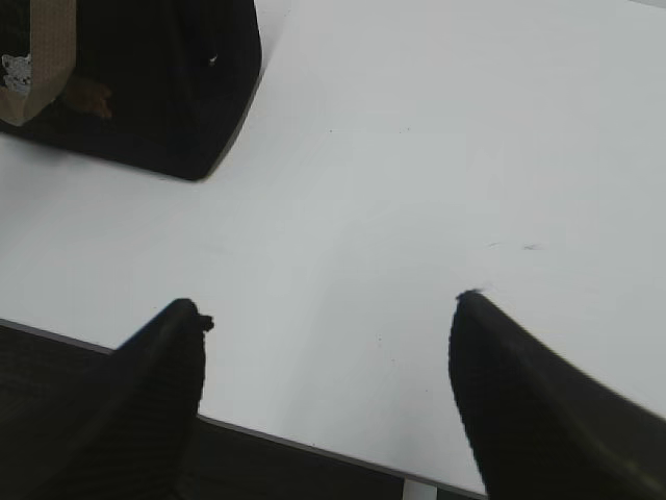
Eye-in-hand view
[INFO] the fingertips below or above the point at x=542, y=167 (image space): Below.
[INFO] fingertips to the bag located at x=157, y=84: Left: 115 mm / up: 18 mm / forward: 271 mm.
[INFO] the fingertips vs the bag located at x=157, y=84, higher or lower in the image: Lower.
